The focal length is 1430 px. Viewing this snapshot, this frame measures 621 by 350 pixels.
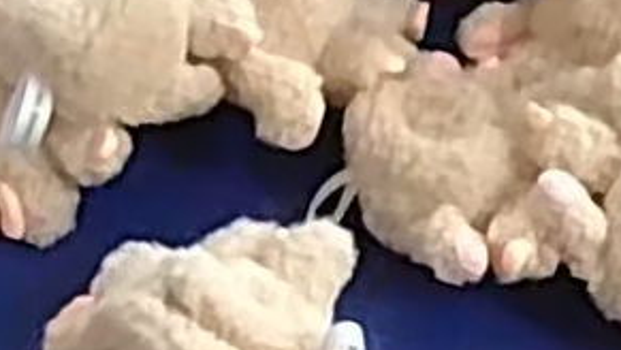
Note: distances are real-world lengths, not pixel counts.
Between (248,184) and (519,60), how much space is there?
13.2 cm

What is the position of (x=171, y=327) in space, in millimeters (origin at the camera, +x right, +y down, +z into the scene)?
(-46, 51, 483)

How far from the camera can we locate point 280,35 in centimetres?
59.4

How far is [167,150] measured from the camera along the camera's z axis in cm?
60.4

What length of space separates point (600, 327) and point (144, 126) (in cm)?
20.2

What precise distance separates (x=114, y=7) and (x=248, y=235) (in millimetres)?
97

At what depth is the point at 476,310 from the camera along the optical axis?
545 millimetres

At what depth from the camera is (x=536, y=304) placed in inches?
21.52

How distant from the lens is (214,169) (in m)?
0.61

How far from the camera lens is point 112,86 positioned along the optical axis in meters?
0.55

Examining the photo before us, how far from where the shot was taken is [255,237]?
0.53 meters

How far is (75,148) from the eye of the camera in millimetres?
567

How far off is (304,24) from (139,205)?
10.1 cm

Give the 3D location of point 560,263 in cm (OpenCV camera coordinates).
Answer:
(9.6, 3.4, 54.5)

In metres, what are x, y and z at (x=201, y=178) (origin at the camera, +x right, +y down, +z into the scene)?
(-0.046, 0.001, 0.613)

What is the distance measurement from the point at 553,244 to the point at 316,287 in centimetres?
9.1

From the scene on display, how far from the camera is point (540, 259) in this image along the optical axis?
1.755 feet

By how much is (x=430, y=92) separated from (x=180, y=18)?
105 mm
